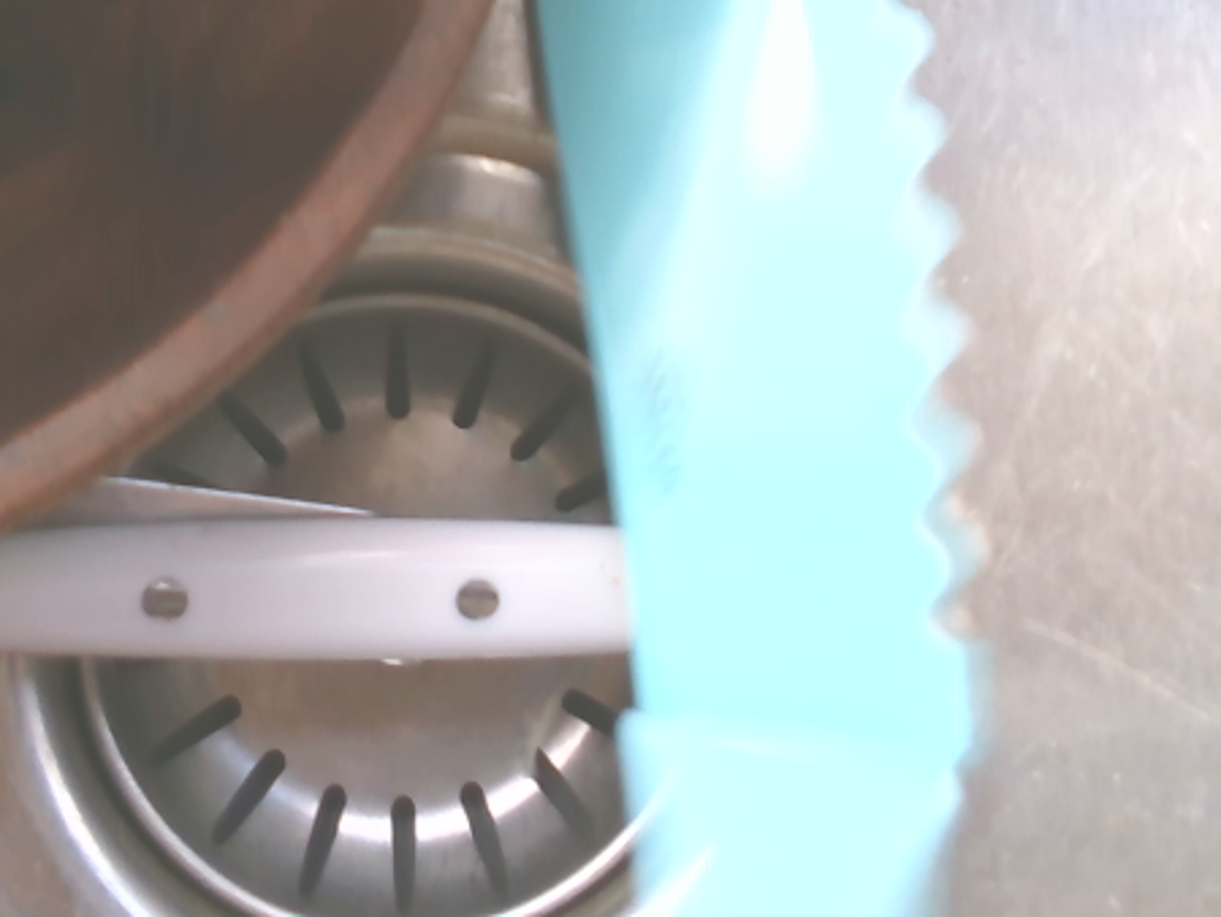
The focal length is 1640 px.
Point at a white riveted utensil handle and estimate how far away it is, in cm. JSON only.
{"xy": [310, 590], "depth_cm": 19.0}
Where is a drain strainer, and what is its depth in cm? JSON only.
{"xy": [438, 788], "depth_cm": 20.9}
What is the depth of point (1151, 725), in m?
0.205
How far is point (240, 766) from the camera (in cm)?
20.8
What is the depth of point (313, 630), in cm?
18.9
